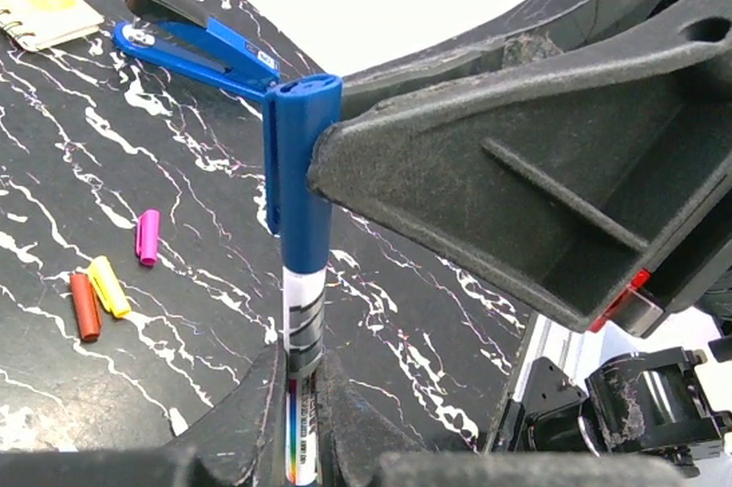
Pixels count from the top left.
Would a stick that only spans the distance from the camera to the blue pen cap at pixel (300, 109) be long enough to touch the spiral notebook from the camera?
no

Of the spiral notebook and the blue pen cap at pixel (300, 109), is the blue pen cap at pixel (300, 109) the one that isn't nearer the camera?
no

A curtain drawn across the picture starting from the right side would cover which first, the spiral notebook or the blue pen cap at pixel (300, 109)?
the blue pen cap

If the photo were read like a map with north at the top, which of the spiral notebook or the blue pen cap at pixel (300, 109) would be further north?
the spiral notebook

Which of the spiral notebook or the blue pen cap at pixel (300, 109) survives longer if the picture is cropped downward from its top?
the blue pen cap

If things can only be pushed rightward in the camera's view, which of the blue pen cap at pixel (300, 109) or the spiral notebook should be pushed to widen the gap between them?
the blue pen cap

